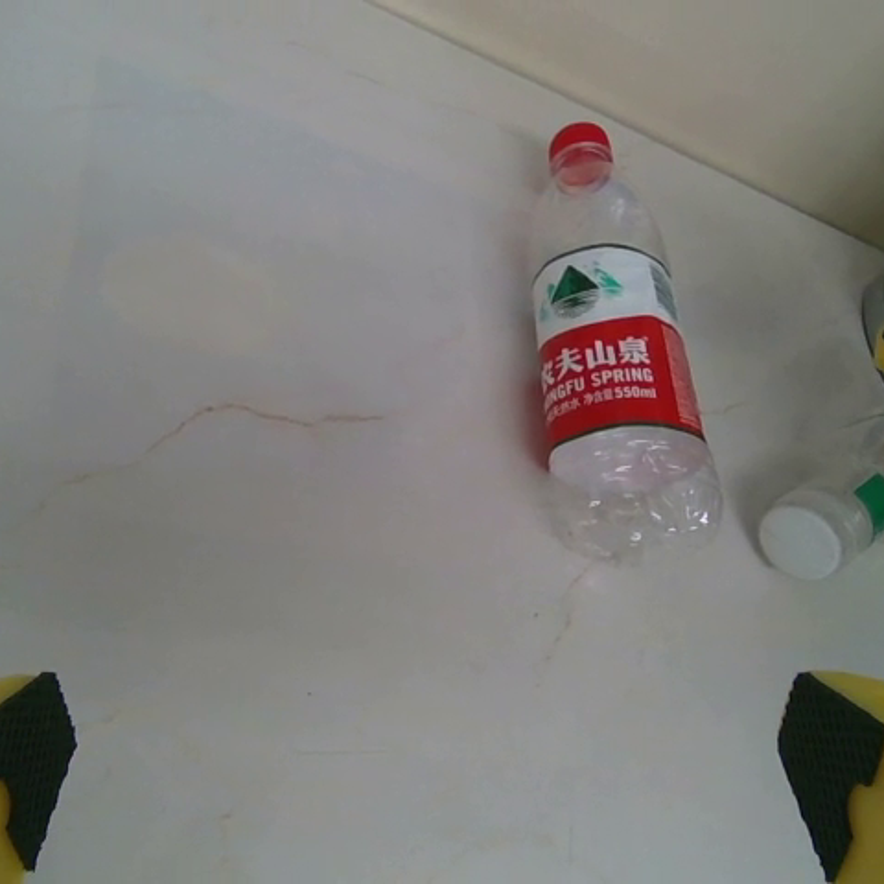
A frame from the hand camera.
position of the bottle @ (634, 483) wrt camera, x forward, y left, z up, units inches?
(10.6, -3.3, -0.6)
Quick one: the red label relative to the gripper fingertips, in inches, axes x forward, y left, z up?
(7.5, -3.1, 2.4)
